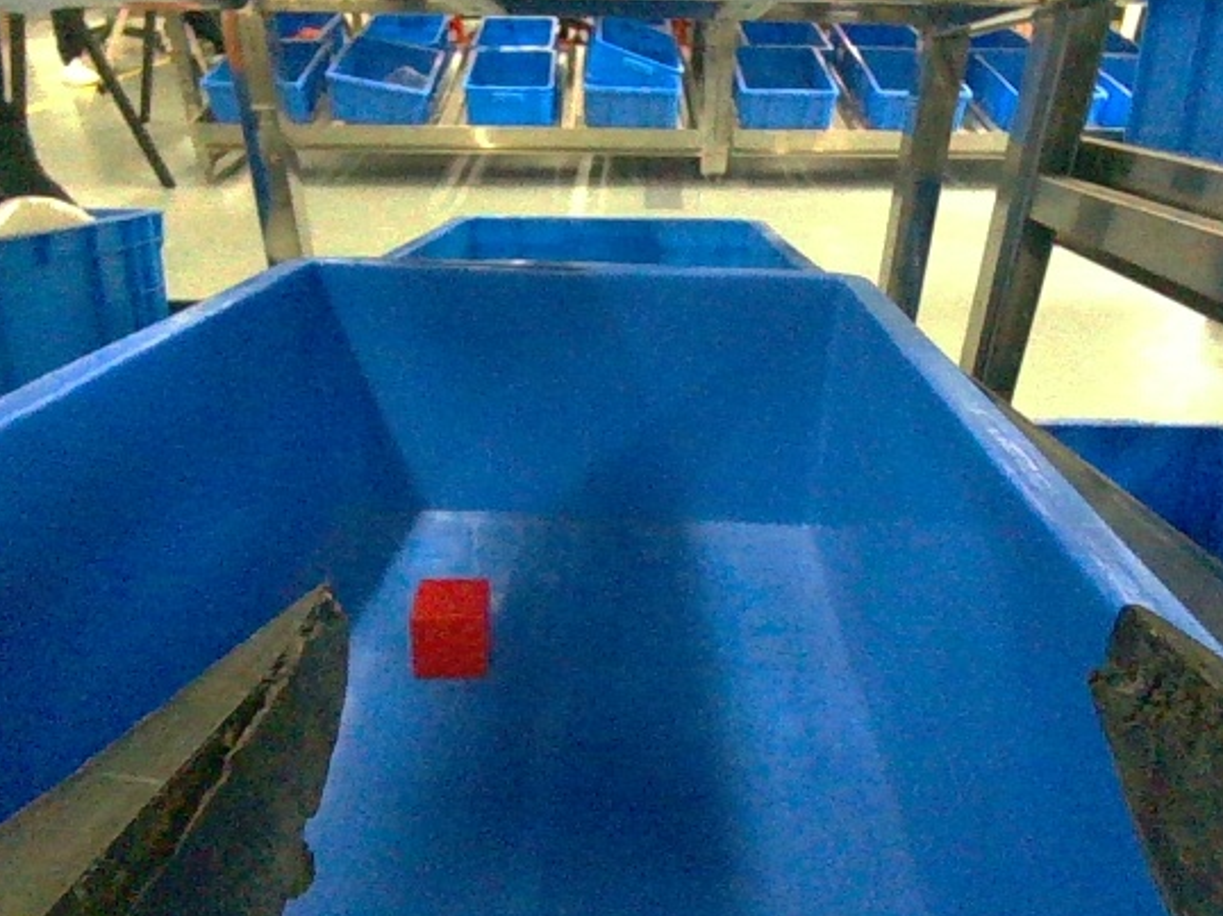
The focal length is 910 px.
Input: To grasp the block at column 453, row 628, what opening width is needed? Answer in m.
Output: 0.039 meters.
Input: Need depth of the block at column 453, row 628 from the camera. Answer in m.
Output: 0.436 meters.
